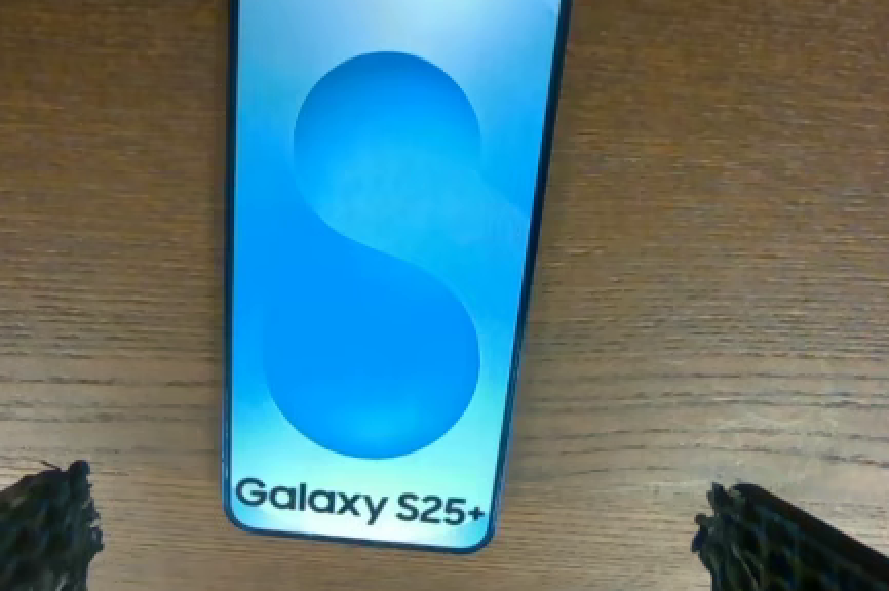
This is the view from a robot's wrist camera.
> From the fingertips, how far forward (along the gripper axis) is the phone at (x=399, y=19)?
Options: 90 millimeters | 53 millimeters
90 millimeters
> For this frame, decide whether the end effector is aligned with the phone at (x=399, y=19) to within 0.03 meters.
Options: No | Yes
No
